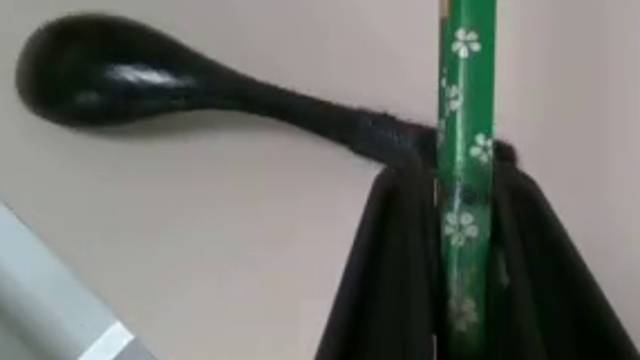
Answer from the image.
<question>What's the depth to the spot at x=600, y=57?</question>
<answer>Roughly 23.8 cm</answer>
<question>How far does the camera sit from the spot at x=155, y=133?</question>
<answer>Roughly 23.4 cm</answer>
<question>Say the depth of the spot at x=41, y=45.</question>
<answer>Roughly 22.5 cm</answer>
<question>Looking at this photo, what's the depth of the spot at x=292, y=48?</question>
<answer>Roughly 24.1 cm</answer>
<question>How far is the spot at x=135, y=106 from the spot at x=600, y=57?</question>
<answer>Roughly 15.0 cm</answer>
<question>What's the depth of the spot at x=135, y=106 in this frame?</question>
<answer>Roughly 21.8 cm</answer>
<question>Camera-to-spot at x=99, y=150 range?</question>
<answer>Roughly 23.3 cm</answer>
